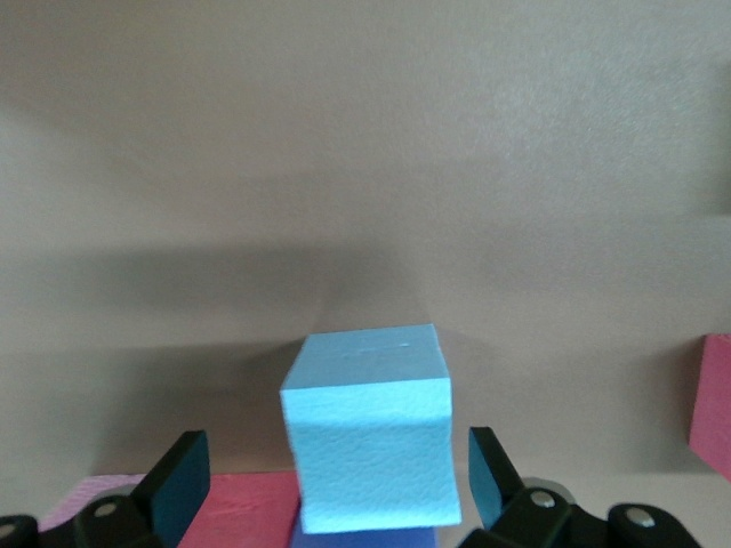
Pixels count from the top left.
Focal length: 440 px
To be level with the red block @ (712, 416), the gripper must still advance 0.03 metres.
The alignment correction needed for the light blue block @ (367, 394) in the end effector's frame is 0.01 metres right and 0.02 metres up.
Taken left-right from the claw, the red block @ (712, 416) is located 0.17 metres right.
